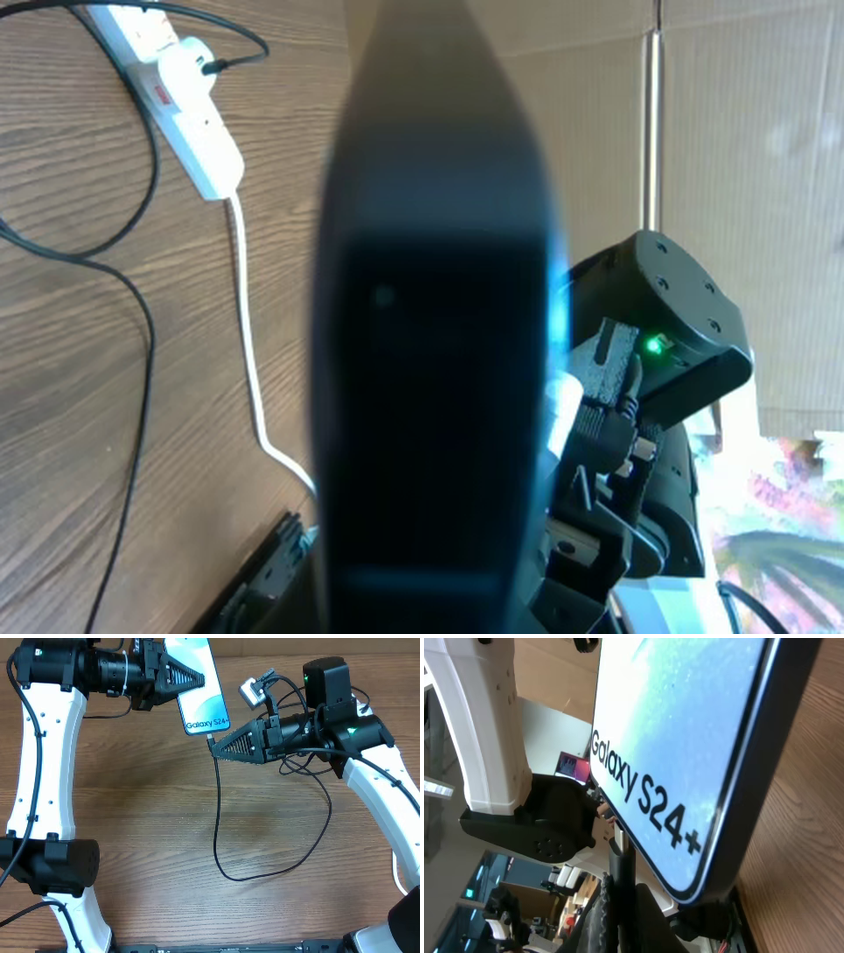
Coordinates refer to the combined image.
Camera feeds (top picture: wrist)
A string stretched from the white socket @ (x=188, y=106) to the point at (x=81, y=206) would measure 13cm.
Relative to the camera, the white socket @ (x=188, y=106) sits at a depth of 49cm.
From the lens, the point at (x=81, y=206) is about 44cm away.
